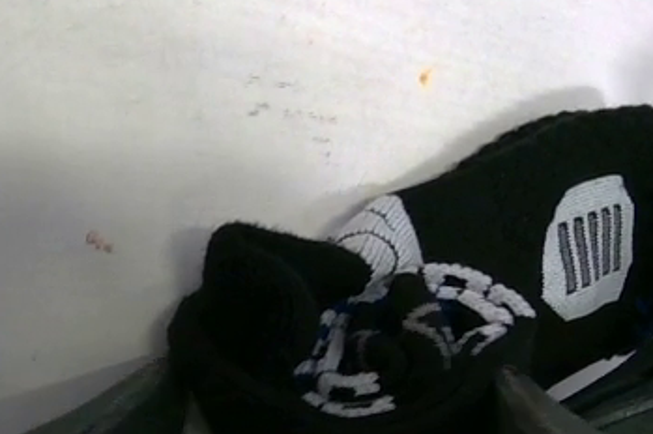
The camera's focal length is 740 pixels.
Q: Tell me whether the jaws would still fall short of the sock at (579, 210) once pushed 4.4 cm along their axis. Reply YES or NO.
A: YES
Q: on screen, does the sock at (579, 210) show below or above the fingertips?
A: above
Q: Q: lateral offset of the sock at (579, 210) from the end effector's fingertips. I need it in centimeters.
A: right: 7.4 cm
